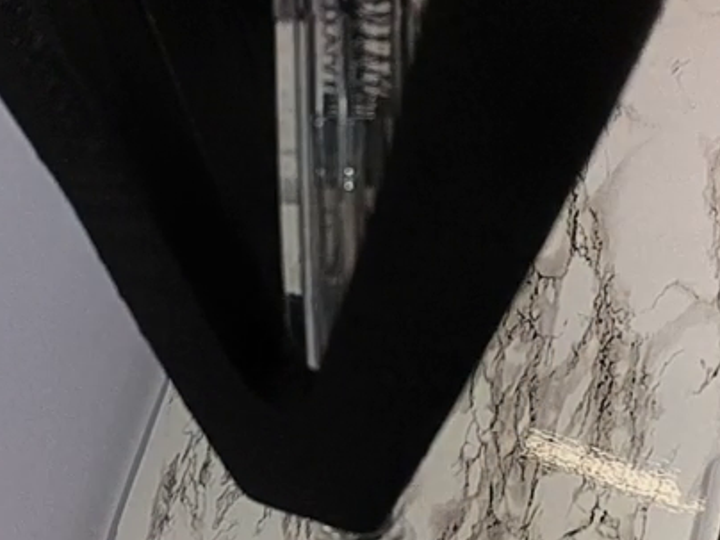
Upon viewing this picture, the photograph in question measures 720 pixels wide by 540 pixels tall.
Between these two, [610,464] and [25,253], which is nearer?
[610,464]

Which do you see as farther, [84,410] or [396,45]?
[84,410]

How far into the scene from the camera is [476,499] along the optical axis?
1.159 feet

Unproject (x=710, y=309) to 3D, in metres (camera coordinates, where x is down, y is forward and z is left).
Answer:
(0.021, 0.307, -0.202)

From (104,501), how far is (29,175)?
1.212ft

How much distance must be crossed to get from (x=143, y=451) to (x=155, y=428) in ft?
0.10

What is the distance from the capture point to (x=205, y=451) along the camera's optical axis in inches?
21.21

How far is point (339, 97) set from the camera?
0.148ft

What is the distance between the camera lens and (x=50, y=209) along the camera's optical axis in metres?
0.55

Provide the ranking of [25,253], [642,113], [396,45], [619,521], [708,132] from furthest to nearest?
[25,253] > [642,113] > [708,132] > [619,521] > [396,45]

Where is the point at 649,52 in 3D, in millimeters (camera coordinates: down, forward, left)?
(-167, 402, -219)

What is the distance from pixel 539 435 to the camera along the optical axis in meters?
0.35

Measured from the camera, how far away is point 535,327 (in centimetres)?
38.0

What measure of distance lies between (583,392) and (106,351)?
0.49m

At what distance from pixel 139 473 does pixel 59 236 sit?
26.6 centimetres

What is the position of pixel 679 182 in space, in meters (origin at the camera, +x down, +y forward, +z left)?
(-0.058, 0.350, -0.207)

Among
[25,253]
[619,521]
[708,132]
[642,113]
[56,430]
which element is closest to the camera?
[619,521]

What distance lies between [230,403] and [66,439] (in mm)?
634

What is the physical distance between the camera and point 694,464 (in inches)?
11.00

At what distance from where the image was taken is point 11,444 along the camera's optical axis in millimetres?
536

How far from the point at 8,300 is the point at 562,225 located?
50.6 cm

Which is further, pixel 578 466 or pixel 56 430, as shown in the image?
pixel 56 430

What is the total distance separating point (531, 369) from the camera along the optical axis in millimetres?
368
